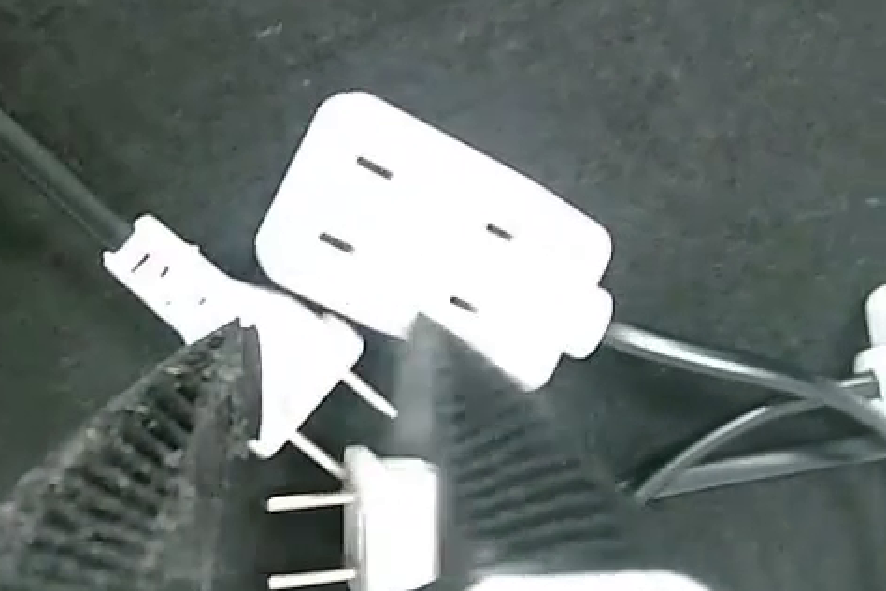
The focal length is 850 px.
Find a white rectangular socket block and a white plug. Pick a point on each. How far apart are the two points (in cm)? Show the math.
White rectangular socket block: pixel (393, 225), depth ≈ 12.4 cm
White plug: pixel (389, 496), depth ≈ 12.9 cm
Offset across the image ≈ 4.1 cm
Depth offset = 12.9 − 12.4 = 0.5 cm
Total distance = √(offset across the image² + depth offset²) = √(4.1² + 0.5²) = 4.1 cm
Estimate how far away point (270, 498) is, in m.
0.140
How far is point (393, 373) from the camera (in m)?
0.141
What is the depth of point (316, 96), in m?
0.136
